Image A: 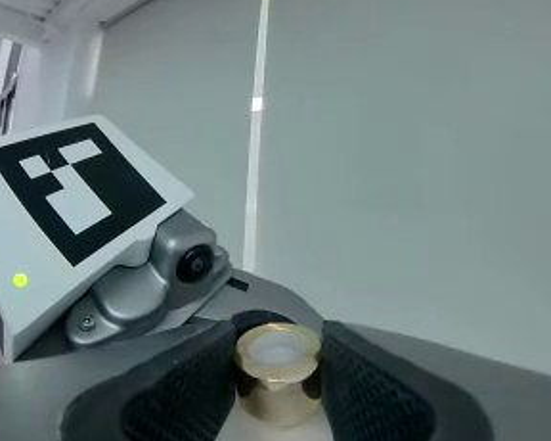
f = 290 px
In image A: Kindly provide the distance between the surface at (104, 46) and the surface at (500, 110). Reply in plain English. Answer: Between the surface at (104, 46) and the surface at (500, 110), the distance is 9.6 ft.
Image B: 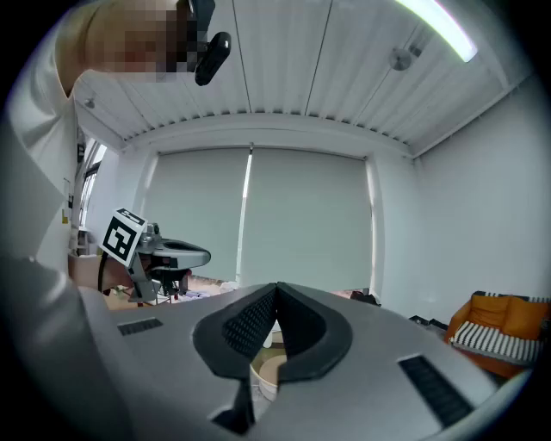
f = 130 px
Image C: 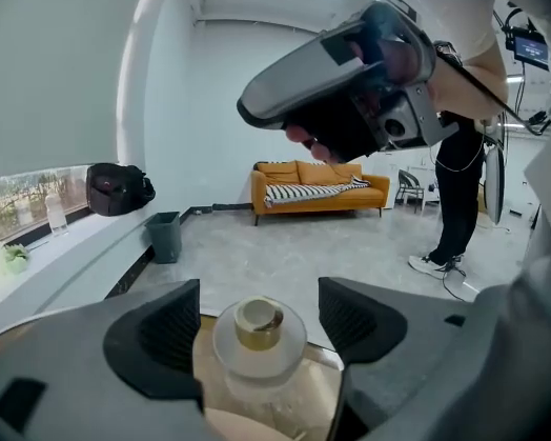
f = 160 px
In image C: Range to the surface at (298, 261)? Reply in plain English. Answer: The distance from the camera to the surface at (298, 261) is 3.9 ft.
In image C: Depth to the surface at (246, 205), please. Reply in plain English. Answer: From where the picture was taken, the surface at (246, 205) is about 7.5 ft away.
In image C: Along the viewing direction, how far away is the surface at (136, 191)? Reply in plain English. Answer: The surface at (136, 191) has a depth from the camera of 2.2 ft.
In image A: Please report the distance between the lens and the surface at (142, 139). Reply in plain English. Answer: Measured from the camera, the surface at (142, 139) is 5.8 ft away.
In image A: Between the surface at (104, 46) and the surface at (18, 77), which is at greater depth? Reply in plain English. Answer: In terms of distance to the camera, between the surface at (104, 46) and the surface at (18, 77) the larger belongs to the surface at (18, 77).
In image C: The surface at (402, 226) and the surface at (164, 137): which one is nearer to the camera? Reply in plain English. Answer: Between the surface at (402, 226) and the surface at (164, 137), the one more in the foreground is the surface at (164, 137).
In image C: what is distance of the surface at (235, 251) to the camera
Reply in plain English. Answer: Along the camera's viewing axis, the surface at (235, 251) is 4.1 ft out.
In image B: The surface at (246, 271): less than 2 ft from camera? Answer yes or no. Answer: No.
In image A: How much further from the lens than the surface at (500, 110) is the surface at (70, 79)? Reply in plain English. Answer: The front-to-back separation from the surface at (500, 110) back to the surface at (70, 79) is 4.1 ft.
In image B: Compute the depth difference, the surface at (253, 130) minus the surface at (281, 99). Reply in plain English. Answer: The depth of the surface at (253, 130) exceeds that of the surface at (281, 99) by 0.9 ft.
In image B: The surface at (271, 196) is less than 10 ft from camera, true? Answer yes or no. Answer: Yes.
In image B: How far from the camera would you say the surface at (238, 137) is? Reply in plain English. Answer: Along the camera's viewing axis, the surface at (238, 137) is 5.6 ft out.
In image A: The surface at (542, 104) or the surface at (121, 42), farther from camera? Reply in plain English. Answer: Of the surface at (542, 104) and the surface at (121, 42), the one farther from the camera is the surface at (121, 42).
